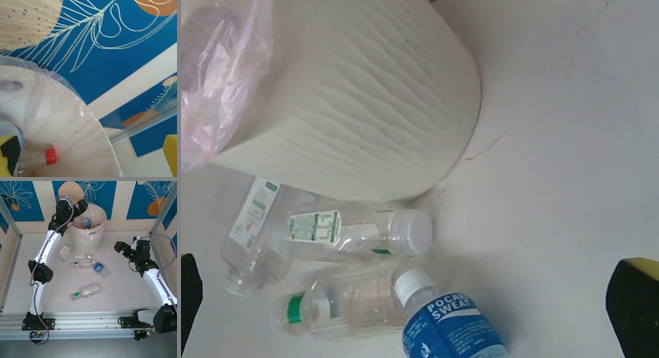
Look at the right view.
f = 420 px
The thin pinkish bag at (184, 62), relative to the gripper: left side or right side?
a. right b. left
Answer: b
The Pocari Sweat bottle at (449, 340) — left of the gripper or not?
a. No b. Yes
Answer: a
Along the gripper's axis, how far is the thin pinkish bag at (184, 62) ahead of the jaws?
a. 7.5 centimeters b. 14.0 centimeters c. 26.2 centimeters
Answer: b
how much left or right till im lined up with the white-capped bottle at (361, 231)
a. right: 3.7 centimeters b. left: 3.7 centimeters
Answer: b
In the wrist camera, up or down from the end effector centerline, how far is the Pocari Sweat bottle at (449, 340)?
a. down: 18.4 centimeters b. up: 18.4 centimeters
Answer: a
